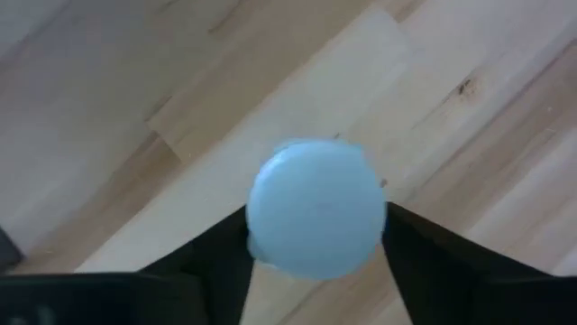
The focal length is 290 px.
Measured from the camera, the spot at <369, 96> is 168 mm away.
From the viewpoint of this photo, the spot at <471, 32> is 169 mm away.
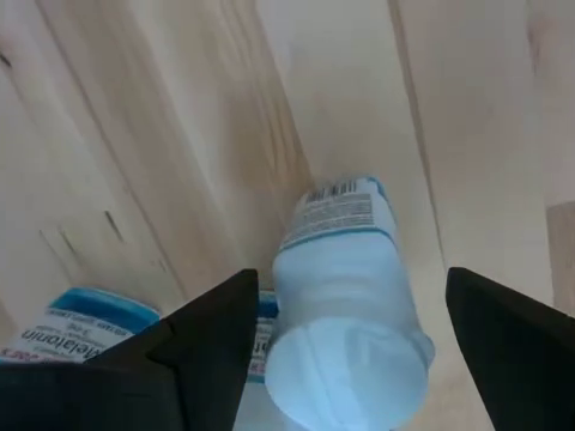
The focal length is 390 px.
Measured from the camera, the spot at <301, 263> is 103 mm away.
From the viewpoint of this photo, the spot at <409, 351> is 84 mm away.
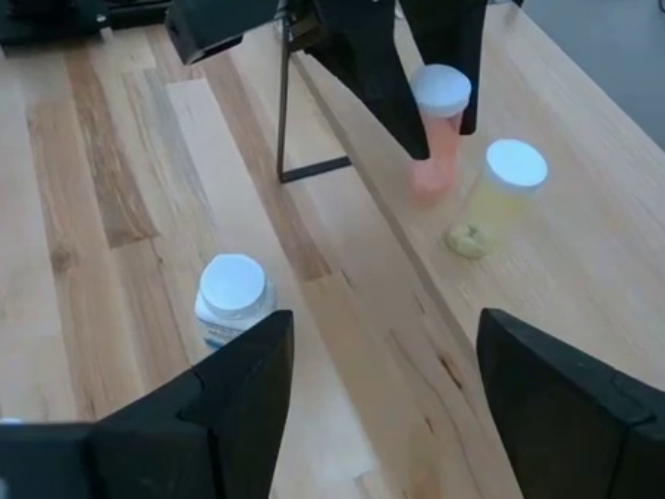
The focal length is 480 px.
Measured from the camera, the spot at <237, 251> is 405 mm away.
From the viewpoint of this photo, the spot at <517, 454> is 86 mm away.
